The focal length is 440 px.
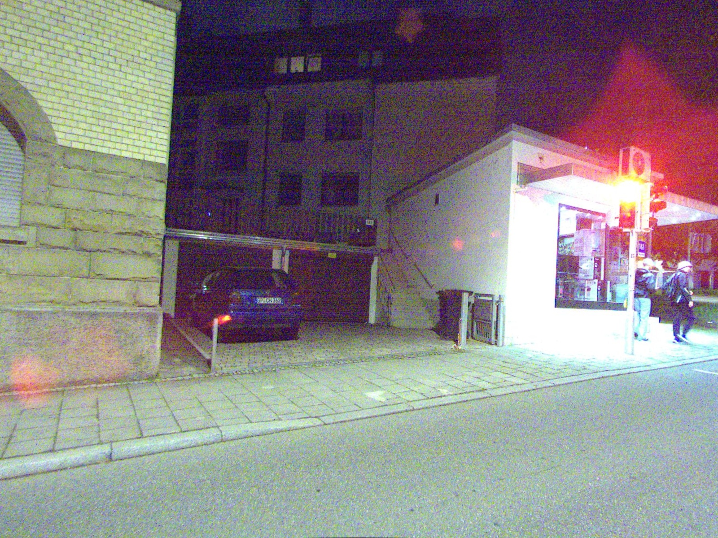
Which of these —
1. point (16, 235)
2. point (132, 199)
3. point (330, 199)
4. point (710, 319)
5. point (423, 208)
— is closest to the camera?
point (16, 235)

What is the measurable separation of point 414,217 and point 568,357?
7352 millimetres

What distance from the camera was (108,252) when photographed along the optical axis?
540 centimetres

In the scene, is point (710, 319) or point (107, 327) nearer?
point (107, 327)

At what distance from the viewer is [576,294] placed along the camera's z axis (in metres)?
10.9

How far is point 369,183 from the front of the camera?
17.6 meters

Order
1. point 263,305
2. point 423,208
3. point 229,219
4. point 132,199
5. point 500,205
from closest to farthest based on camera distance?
1. point 132,199
2. point 263,305
3. point 500,205
4. point 229,219
5. point 423,208

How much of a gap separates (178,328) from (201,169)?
1253cm

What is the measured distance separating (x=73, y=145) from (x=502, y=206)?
7.43m

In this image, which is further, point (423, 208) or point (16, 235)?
point (423, 208)

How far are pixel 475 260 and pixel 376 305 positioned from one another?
4.38 m

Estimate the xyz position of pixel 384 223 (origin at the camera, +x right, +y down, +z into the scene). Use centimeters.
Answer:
(103, -173, 1749)

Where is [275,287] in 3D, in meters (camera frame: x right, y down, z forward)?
(-1.57, 0.33, 8.30)

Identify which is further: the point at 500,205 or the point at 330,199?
the point at 330,199

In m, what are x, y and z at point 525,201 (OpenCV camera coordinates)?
(3.51, -1.37, 9.27)

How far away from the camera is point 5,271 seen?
490cm

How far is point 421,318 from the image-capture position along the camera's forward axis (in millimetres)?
12268

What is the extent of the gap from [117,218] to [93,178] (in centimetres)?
50

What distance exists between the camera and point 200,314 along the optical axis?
9.16m

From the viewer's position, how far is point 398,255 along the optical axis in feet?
50.3

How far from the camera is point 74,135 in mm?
5200

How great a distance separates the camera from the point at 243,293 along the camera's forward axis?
26.3 ft

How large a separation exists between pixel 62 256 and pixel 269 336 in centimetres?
419
